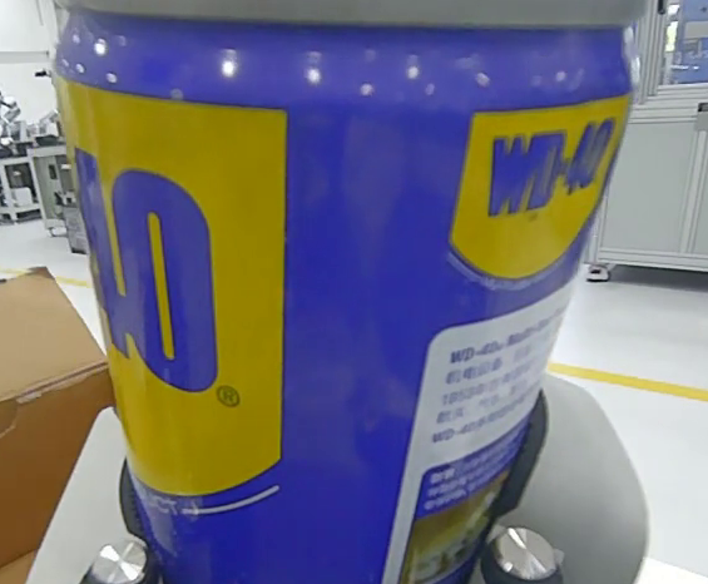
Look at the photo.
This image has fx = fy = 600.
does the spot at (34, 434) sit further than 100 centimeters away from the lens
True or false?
False.
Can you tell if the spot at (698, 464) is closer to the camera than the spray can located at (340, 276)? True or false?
False.
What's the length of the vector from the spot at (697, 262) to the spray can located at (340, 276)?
353.9 centimeters.
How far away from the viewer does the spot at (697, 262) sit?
316.3 centimeters.
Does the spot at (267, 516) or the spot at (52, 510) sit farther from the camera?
The spot at (52, 510).
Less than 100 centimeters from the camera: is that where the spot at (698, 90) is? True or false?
False.
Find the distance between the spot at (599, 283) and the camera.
346.3 centimeters.
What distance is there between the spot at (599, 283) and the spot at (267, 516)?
364.8 centimeters.
